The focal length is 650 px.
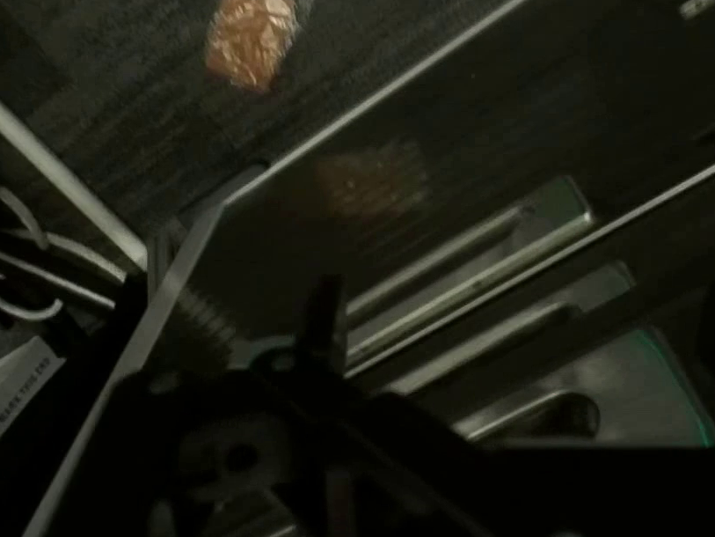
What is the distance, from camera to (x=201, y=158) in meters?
1.247

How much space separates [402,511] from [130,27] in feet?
3.911

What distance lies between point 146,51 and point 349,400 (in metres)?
1.172

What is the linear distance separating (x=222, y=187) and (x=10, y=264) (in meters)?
0.459

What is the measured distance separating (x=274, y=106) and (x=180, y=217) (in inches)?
12.00

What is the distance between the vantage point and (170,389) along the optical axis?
0.108 meters

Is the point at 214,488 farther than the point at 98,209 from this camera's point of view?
No

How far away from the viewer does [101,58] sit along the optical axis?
1.152 meters

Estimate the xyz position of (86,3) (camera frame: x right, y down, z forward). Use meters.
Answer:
(-0.444, -0.436, 1.105)

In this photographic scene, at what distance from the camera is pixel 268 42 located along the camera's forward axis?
1.129 meters

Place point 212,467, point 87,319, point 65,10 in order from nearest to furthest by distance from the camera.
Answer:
point 212,467, point 65,10, point 87,319

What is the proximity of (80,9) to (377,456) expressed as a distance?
1.212 metres

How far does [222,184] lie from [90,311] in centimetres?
43.2

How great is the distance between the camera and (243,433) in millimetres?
114

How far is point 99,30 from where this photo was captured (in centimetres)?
112.7

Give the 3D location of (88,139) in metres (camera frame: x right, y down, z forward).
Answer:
(-0.493, -0.238, 1.234)

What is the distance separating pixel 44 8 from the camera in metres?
1.114

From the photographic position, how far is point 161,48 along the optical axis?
1141mm

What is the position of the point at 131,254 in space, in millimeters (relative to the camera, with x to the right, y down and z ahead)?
(-458, -28, 1359)

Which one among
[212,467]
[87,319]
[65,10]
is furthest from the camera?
[87,319]

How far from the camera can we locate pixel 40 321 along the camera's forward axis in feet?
4.855

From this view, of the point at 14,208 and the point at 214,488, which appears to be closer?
the point at 214,488

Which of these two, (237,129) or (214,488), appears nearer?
(214,488)
